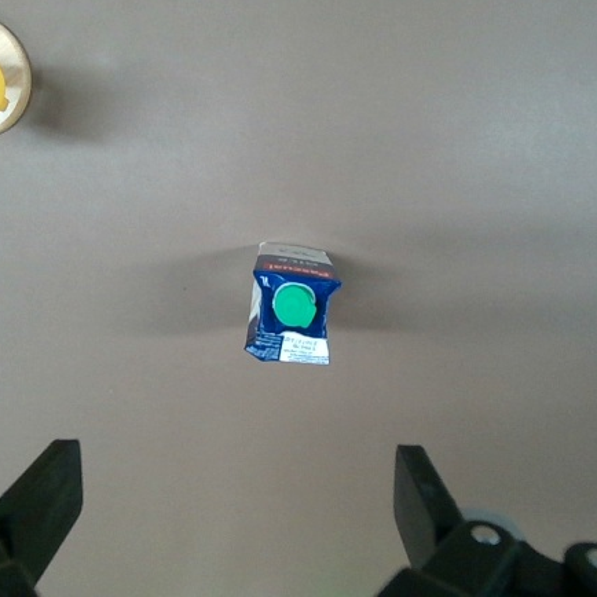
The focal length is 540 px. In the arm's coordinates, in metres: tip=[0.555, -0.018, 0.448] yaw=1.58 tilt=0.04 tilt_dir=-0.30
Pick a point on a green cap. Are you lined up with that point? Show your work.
Green cap: at (293, 301)
Spot straight below the gripper: (263, 310)
Error right in the picture: about 0.023 m
Error up in the picture: about 0.008 m
Picture right, in the arm's axes = (cos(yaw), sin(yaw)) = (cos(1.58), sin(1.58)) = (-0.009, 1.000)
Picture up, in the arm's axes = (-sin(yaw), cos(yaw)) = (-1.000, -0.009)
Move = error right * picture right + error up * picture up = 0.023 * (-0.009, 1.000) + 0.008 * (-1.000, -0.009) = (-0.008, 0.023) m
Target = tip + move = (0.555, -0.018) + (-0.008, 0.023) = (0.547, 0.005) m
Distance to move = sqrt((-0.008)^2 + 0.023^2) = 0.024 m
Lined up (within 0.02 m)? 0.024 >= 0.02, so no
